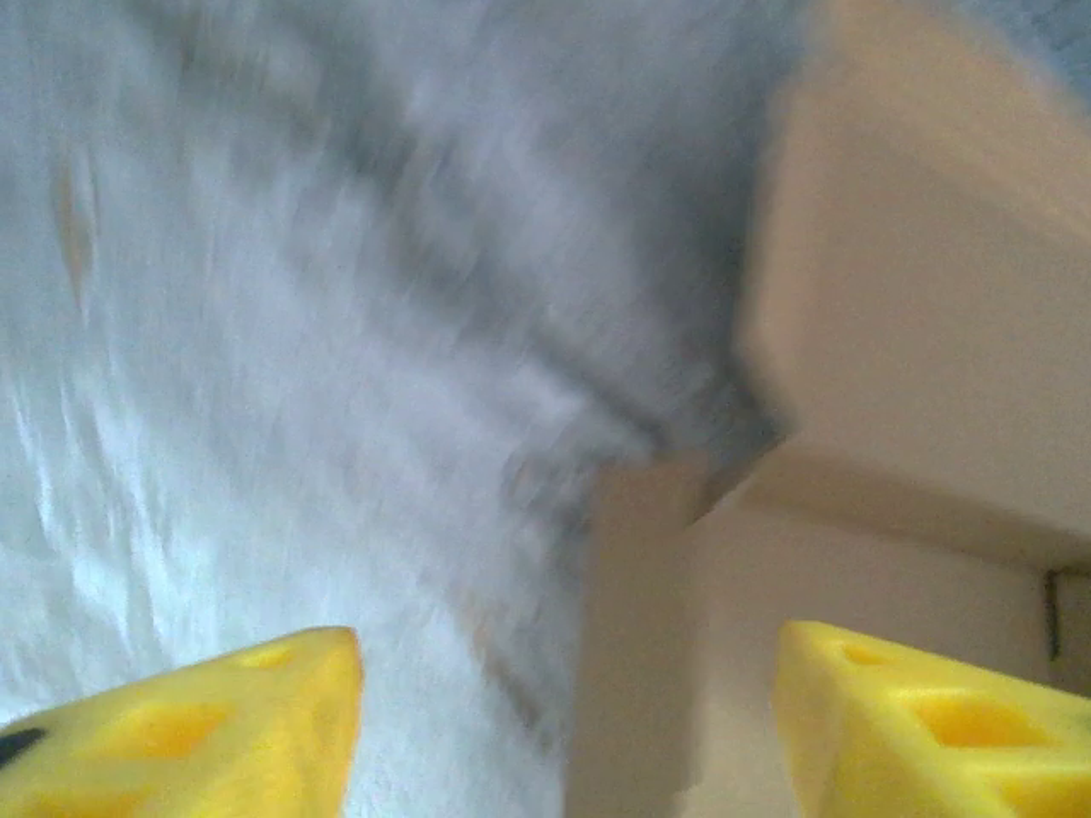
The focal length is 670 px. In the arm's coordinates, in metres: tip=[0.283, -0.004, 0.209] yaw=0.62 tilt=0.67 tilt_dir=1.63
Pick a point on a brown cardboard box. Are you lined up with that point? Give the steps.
Brown cardboard box: pixel (917, 319)
Where the gripper would land if lowered vertically: (378, 546)
Offset right in the picture ≈ 0.203 m
Offset up in the picture ≈ 0.092 m
Picture right, in the arm's axes = (cos(yaw), sin(yaw)) = (cos(0.62), sin(0.62)) = (0.814, 0.581)
Picture up, in the arm's axes = (-sin(yaw), cos(yaw)) = (-0.581, 0.814)
Move = offset right · picture right + offset up · picture up = 0.203 · (0.814, 0.581) + 0.092 · (-0.581, 0.814) = (0.112, 0.193) m
Target = tip + move = (0.283, -0.004) + (0.112, 0.193) = (0.395, 0.189) m
Length of the move = √(0.112² + 0.193²) = 0.223 m
Lined up (within 0.02 m)? 0.223 ≥ 0.02, so no
